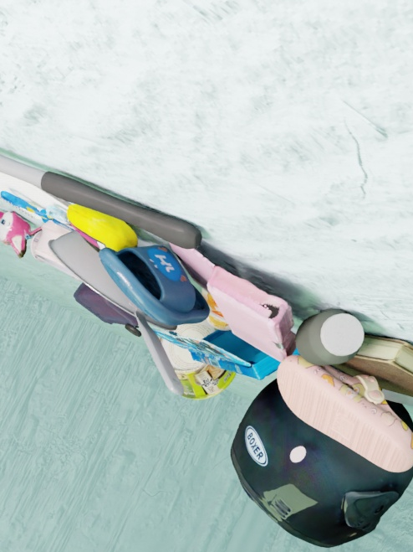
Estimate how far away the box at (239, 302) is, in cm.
89.7
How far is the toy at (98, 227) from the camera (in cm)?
90.2
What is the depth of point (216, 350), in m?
1.143
